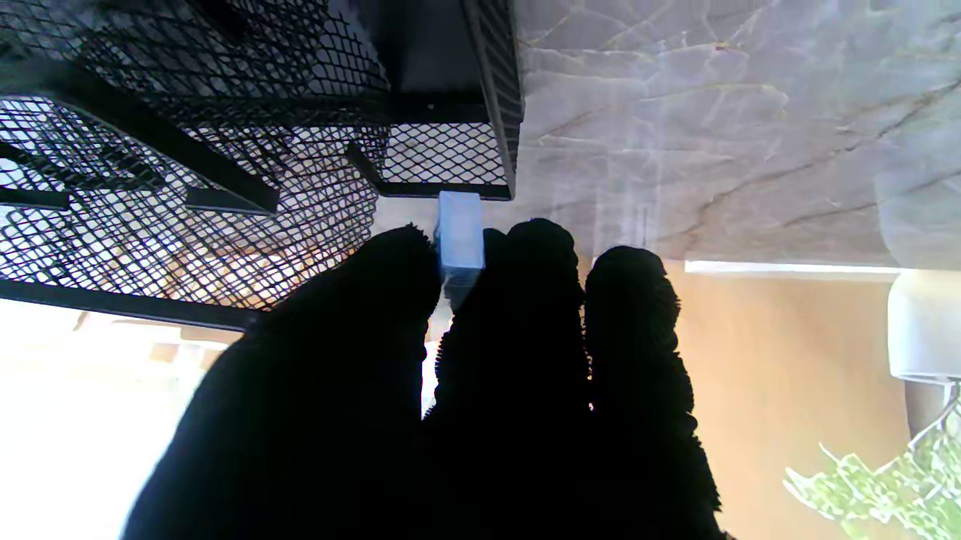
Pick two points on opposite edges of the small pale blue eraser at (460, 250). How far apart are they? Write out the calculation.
Real size ≈ 1.0 cm
Endpoints: (438, 252), (483, 249)
Apparent size = √((483 - 438)² + (252 - 249)²) = 45 px
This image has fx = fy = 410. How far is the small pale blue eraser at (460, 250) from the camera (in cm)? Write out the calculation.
Distance from the camera = focal length × real size / apparent size = 410 × 1.0 / 45 = 9.1 cm
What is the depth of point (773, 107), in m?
0.142
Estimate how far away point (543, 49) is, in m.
0.130
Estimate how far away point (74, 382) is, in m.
0.518
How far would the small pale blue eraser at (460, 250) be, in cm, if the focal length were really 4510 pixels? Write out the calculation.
Distance from the camera = focal length × real size / apparent size = 4510 × 1.0 / 45 = 100.2 cm
